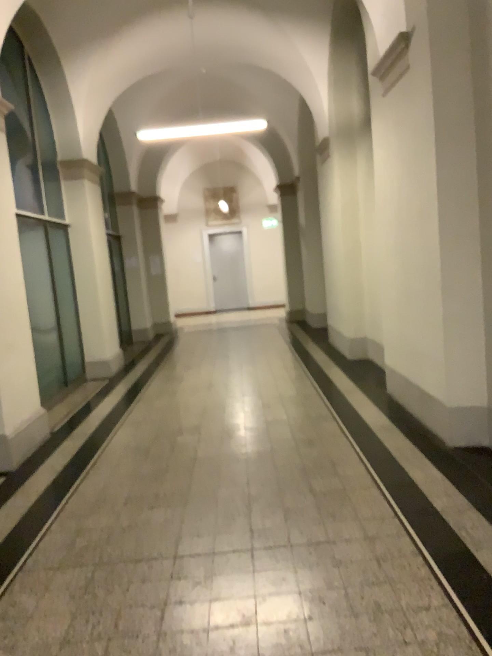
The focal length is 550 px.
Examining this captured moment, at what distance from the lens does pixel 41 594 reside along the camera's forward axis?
2.61 metres

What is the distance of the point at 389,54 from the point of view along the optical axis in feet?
14.7

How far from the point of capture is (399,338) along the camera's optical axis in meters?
4.94

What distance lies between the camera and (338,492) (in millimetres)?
3414

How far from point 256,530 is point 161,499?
791 mm

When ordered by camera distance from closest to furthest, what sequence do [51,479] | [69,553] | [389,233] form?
[69,553] < [51,479] < [389,233]

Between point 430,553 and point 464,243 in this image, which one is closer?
point 430,553

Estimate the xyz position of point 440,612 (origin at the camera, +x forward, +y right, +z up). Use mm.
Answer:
(2225, 790, -1176)

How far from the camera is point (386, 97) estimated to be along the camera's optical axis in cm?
473

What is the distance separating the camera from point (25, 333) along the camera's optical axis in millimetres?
4836

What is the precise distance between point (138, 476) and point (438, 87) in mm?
3413

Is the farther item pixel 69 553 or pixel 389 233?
pixel 389 233

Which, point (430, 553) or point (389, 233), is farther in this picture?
point (389, 233)

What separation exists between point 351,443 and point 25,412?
2.74 meters

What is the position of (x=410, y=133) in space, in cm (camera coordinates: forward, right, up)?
(420, 125, 143)

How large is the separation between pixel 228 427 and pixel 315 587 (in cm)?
248

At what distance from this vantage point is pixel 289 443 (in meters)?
4.38

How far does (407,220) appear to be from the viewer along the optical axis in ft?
14.7

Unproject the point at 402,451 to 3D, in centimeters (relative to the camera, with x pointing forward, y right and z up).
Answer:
(399, 114, -94)

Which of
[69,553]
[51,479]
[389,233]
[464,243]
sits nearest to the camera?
[69,553]

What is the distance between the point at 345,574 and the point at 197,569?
28.3 inches

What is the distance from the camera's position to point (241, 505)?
11.0 ft

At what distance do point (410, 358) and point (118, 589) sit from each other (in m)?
3.08
